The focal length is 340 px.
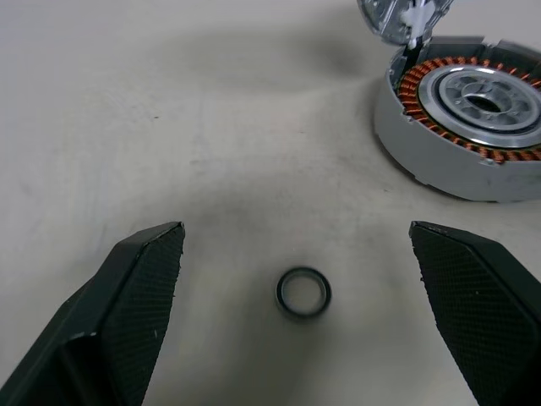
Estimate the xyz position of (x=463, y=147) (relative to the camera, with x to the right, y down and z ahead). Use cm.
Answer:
(7.9, -2.3, 13.5)

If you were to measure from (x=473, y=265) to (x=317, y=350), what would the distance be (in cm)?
5.7

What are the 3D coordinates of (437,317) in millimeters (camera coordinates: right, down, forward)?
(44, 29, 86)

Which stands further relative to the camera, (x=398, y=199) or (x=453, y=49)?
(x=453, y=49)

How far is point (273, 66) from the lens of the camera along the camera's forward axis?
0.196 metres

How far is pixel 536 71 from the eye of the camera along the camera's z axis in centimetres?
16.3

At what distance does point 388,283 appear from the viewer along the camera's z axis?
12.0 cm

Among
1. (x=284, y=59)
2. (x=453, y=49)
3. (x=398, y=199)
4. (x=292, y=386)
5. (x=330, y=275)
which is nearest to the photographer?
(x=292, y=386)

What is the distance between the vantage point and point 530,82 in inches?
6.31

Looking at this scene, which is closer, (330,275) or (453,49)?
(330,275)

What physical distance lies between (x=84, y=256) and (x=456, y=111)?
164mm

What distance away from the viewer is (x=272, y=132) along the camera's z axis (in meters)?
0.165

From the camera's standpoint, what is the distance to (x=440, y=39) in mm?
172

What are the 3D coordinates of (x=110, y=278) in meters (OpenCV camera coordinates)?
(-0.031, 0.015, 0.065)

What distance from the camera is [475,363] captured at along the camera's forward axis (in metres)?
0.071

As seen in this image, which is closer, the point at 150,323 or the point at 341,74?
the point at 150,323

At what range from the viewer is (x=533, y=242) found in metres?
0.133

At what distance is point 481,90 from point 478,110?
0.021 meters

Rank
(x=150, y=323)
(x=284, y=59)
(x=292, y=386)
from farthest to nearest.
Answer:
(x=284, y=59) > (x=292, y=386) > (x=150, y=323)

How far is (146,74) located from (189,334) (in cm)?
14.8

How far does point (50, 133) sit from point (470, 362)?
0.619 ft

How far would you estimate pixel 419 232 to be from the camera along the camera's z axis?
0.099m

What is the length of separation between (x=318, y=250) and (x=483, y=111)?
0.316 ft
